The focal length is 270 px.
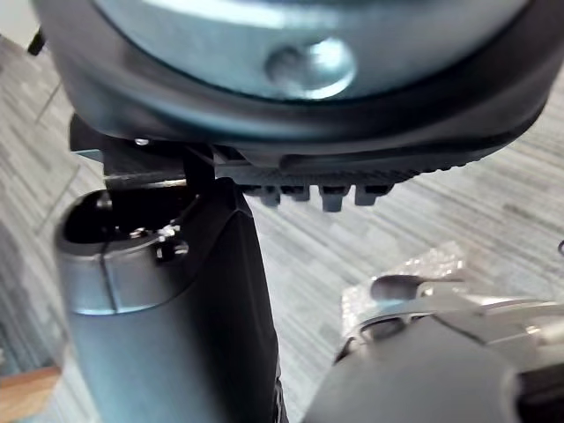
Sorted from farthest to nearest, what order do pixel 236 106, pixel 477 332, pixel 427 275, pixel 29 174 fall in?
pixel 29 174
pixel 427 275
pixel 477 332
pixel 236 106

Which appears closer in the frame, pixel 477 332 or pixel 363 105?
pixel 363 105

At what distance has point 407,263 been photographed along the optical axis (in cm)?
58.5

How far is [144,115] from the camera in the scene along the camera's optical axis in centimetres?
5.2

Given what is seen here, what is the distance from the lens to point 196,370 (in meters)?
0.055

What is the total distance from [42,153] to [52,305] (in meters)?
0.574

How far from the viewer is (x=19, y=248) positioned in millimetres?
1043

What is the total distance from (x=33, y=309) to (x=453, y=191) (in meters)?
1.474

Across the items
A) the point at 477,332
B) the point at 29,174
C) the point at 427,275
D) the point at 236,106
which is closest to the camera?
the point at 236,106

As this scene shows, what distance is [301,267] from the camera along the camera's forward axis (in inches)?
26.50

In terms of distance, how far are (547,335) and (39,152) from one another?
1432 millimetres

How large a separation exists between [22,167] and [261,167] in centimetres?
144.5

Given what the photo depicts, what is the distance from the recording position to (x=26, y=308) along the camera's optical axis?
1.029 m

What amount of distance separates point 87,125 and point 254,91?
0.142 ft

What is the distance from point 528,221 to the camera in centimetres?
51.1

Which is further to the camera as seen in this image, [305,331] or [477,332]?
[305,331]

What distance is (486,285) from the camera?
0.533 meters

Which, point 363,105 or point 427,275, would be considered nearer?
point 363,105

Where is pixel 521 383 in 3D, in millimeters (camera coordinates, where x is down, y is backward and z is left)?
(64, -98, -88)

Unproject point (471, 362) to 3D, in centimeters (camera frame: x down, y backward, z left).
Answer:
(6.7, -12.0, -8.3)

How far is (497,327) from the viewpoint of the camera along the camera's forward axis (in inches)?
5.96

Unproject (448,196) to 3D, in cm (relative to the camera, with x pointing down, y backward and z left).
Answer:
(-3.8, -56.0, -33.9)

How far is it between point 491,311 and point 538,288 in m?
0.469
